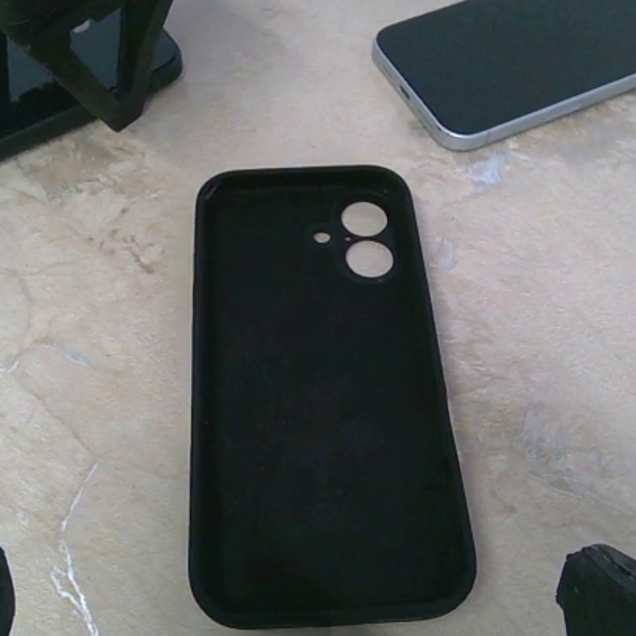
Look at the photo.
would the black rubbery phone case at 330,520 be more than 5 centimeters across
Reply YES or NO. YES
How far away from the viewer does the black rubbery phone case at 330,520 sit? The camera is 17.3 centimeters from the black rubbery phone case at 330,520.
